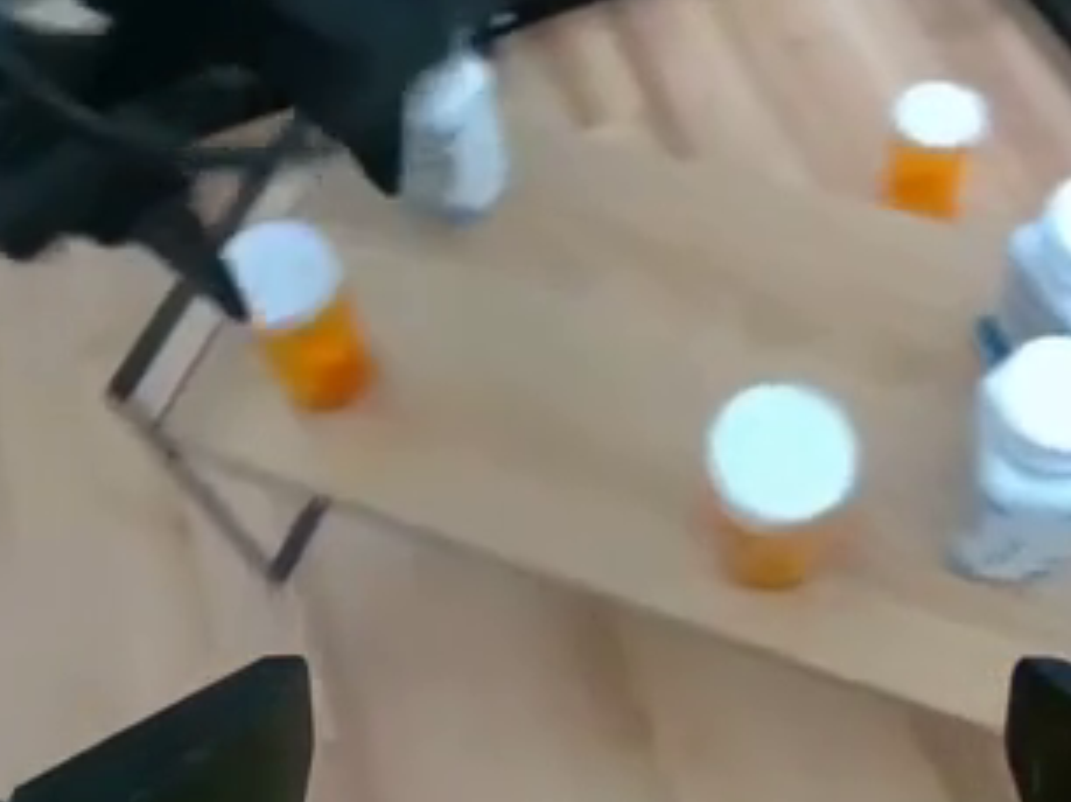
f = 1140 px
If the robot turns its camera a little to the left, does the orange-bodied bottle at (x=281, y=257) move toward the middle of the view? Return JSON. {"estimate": "yes"}
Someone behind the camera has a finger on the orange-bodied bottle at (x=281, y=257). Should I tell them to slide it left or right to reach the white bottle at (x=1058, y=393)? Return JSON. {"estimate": "right"}
